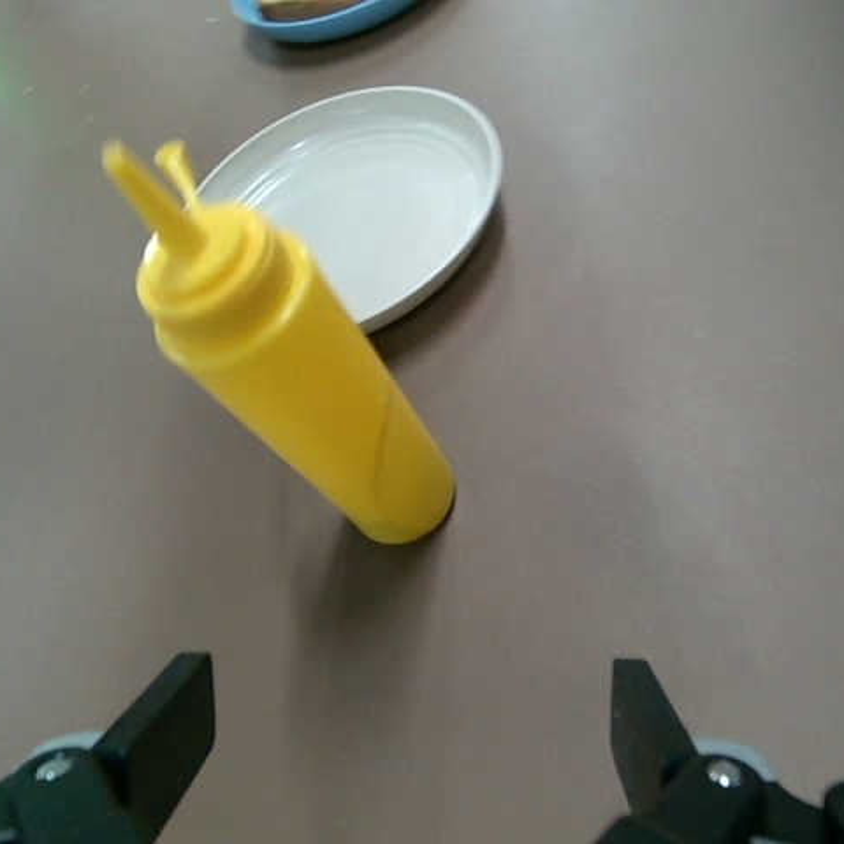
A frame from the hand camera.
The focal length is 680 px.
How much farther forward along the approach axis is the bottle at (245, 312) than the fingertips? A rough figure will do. The bottle at (245, 312): 1 centimetre.
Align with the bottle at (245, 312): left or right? I'd say left.
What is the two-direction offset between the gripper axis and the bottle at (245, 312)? Move the gripper 4.1 cm to the left and 8.6 cm up.
